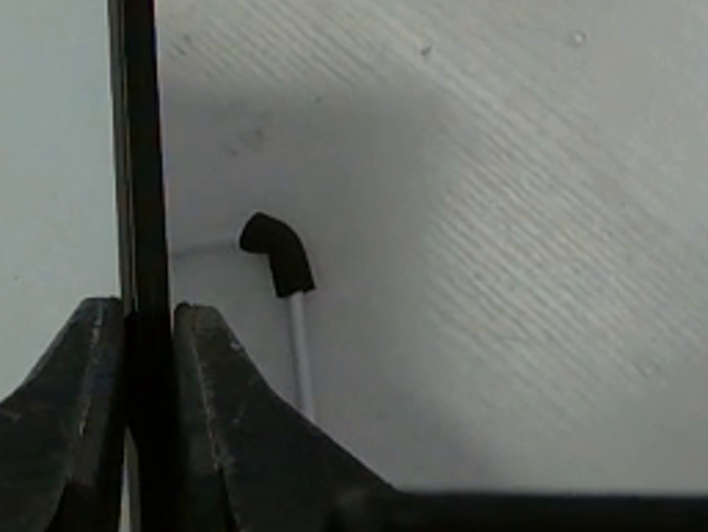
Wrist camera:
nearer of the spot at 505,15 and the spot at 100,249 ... spot at 100,249
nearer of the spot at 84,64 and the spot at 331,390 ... spot at 84,64
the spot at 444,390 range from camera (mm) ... 286
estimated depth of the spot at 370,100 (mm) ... 299
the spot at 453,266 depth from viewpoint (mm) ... 289
